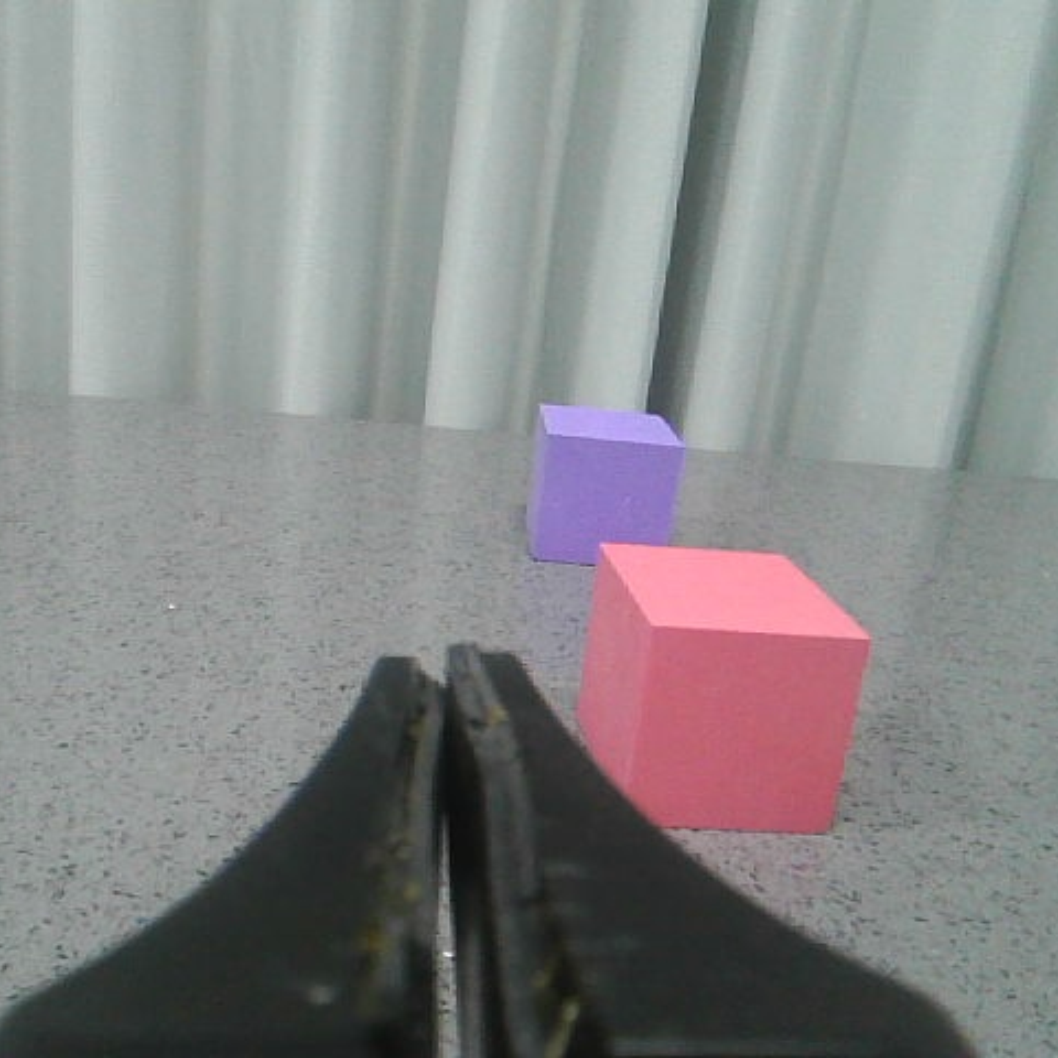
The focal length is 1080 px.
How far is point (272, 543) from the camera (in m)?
0.477
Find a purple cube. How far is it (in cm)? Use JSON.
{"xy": [607, 468], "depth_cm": 47.7}
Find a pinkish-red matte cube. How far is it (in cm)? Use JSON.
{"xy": [726, 666], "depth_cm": 28.5}
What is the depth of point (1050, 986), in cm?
25.3
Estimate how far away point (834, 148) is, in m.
0.708
